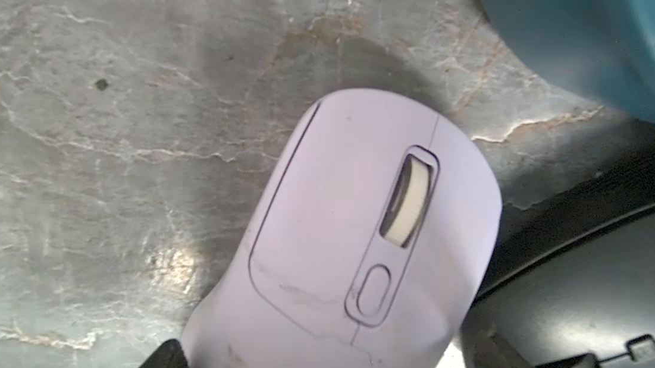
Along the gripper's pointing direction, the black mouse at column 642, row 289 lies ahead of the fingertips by 10 millimetres.
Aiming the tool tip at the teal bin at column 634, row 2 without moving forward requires 35 millimetres to the right and 81 millimetres up.
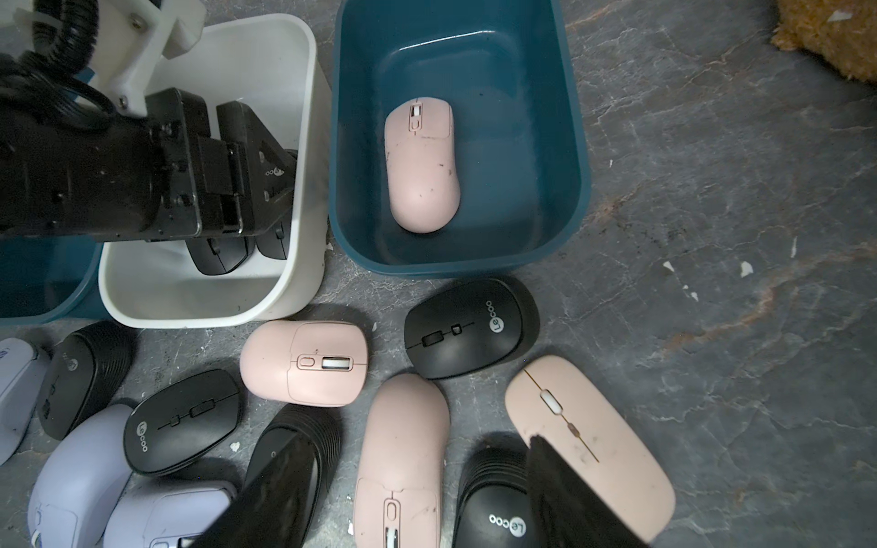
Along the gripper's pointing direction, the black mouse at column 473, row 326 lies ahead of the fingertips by 110 millimetres.
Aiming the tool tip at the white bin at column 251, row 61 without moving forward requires 165 millimetres to the left and 126 millimetres up.
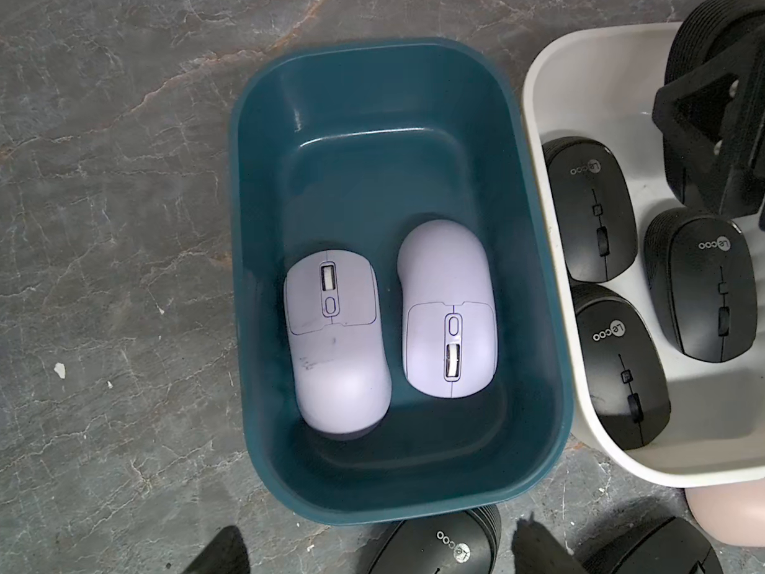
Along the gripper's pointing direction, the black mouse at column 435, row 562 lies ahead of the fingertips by 84 millimetres.
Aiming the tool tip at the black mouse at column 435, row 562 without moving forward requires 29 millimetres to the right and 124 millimetres down.
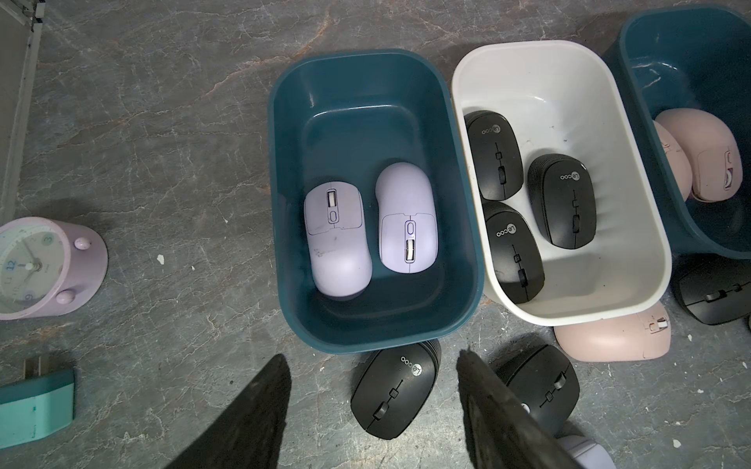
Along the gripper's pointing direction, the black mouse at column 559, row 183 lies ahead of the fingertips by 194 millimetres.
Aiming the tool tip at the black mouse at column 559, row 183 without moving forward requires 188 millimetres to the right and 2 millimetres up.
